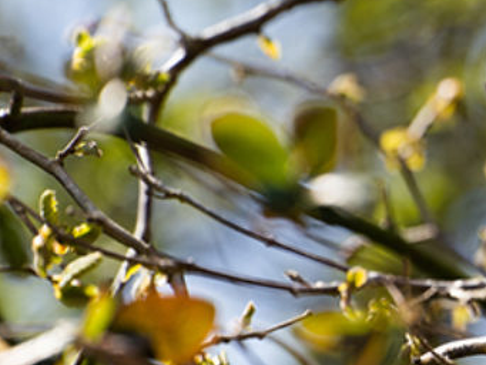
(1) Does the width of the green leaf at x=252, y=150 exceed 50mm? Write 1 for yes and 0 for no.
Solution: 0
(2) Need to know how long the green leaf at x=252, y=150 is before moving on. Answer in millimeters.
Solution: 49mm
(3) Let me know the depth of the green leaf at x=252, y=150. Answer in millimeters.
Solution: 1124mm
